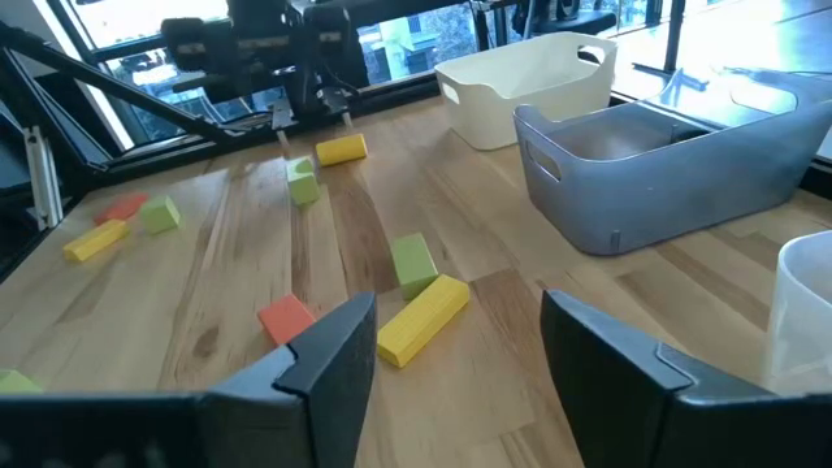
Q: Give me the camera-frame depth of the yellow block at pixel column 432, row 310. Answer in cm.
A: 28.1 cm
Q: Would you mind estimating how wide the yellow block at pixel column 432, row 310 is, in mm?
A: 26 mm
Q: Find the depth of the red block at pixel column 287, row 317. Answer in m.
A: 0.298 m
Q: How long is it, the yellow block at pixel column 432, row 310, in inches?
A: 3.0 in
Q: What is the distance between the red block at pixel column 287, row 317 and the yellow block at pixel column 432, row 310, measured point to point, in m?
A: 0.104 m
